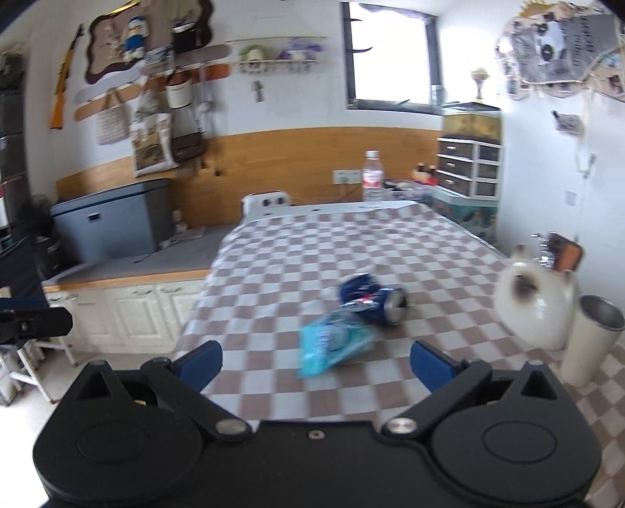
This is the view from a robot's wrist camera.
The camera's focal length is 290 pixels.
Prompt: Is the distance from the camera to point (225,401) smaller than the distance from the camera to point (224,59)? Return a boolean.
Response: True

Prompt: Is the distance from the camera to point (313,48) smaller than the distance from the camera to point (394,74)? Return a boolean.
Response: True

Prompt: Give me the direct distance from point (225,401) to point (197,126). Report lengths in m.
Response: 1.64 m.

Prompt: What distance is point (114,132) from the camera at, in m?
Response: 1.34 m.

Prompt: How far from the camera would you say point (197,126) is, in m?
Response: 1.44 m.

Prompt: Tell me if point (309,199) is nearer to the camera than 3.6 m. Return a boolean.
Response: True

